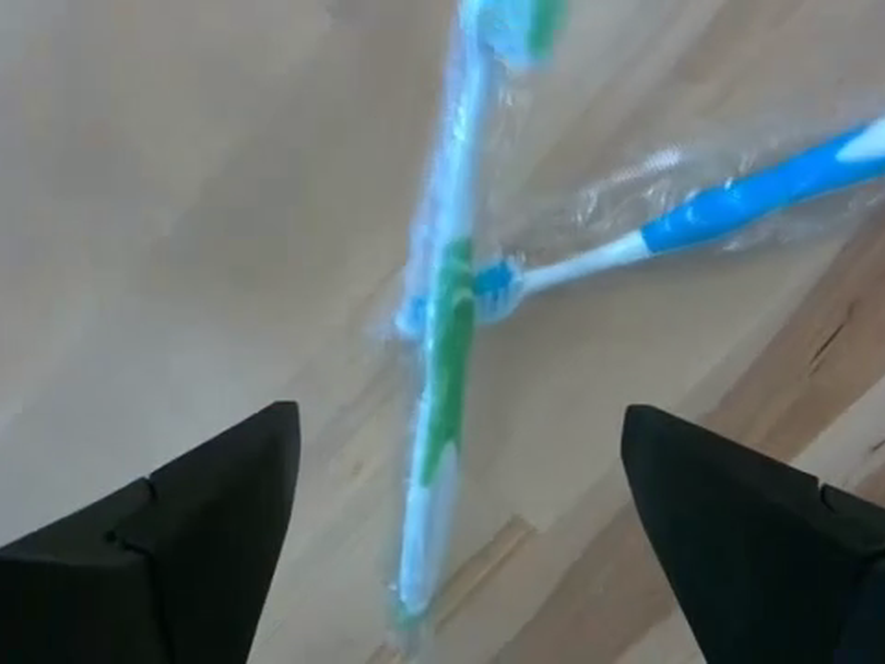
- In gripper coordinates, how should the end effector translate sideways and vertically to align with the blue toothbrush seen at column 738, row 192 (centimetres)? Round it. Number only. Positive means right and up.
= [7, 4]
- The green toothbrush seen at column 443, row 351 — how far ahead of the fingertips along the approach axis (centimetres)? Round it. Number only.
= 3
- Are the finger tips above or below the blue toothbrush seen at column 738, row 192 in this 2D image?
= below
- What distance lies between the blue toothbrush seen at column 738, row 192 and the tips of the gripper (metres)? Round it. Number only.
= 0.10
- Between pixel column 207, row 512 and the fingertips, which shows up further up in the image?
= the fingertips
